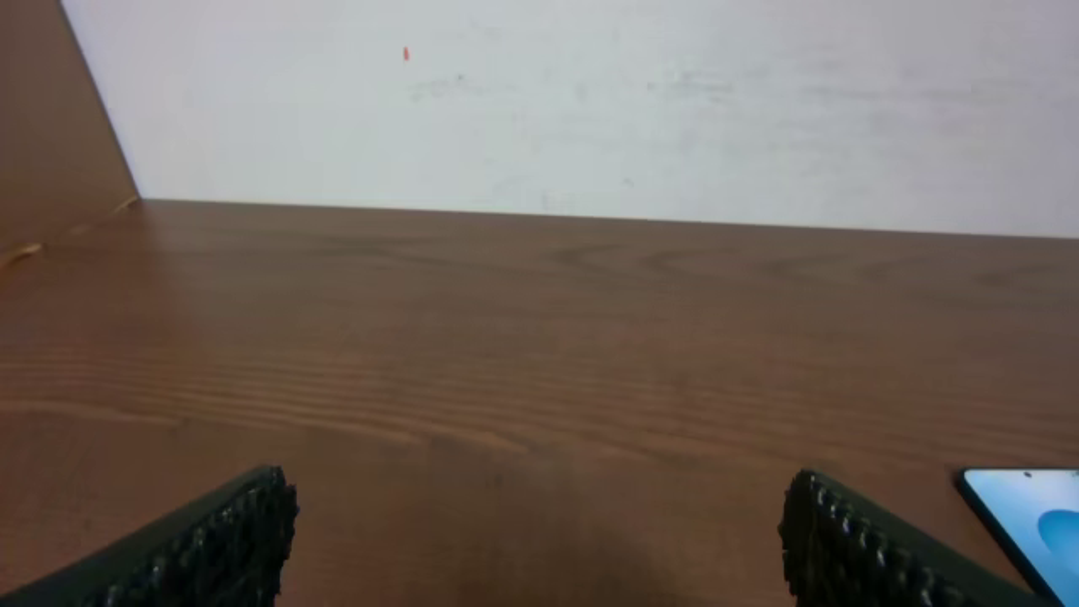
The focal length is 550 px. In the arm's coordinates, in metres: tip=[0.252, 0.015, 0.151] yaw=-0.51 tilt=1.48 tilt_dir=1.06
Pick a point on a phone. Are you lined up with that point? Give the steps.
Phone: pixel (1024, 499)
Going straight down, the gripper lands: below the picture
Error right in the picture ≈ 0.253 m
Error up in the picture ≈ 0.125 m
Picture right, in the arm's axes = (cos(yaw), sin(yaw)) = (cos(-0.51), sin(-0.51)) = (0.873, -0.488)
Picture up, in the arm's axes = (-sin(yaw), cos(yaw)) = (0.488, 0.873)
Move = error right × picture right + error up × picture up = 0.253 × (0.873, -0.488) + 0.125 × (0.488, 0.873) = (0.282, -0.014) m
Target = tip + move = (0.252, 0.015) + (0.282, -0.014) = (0.534, 0.001) m
Length of the move = √(0.282² + (-0.014)²) = 0.282 m
Lined up (within 0.02 m)? 0.282 ≥ 0.02, so no
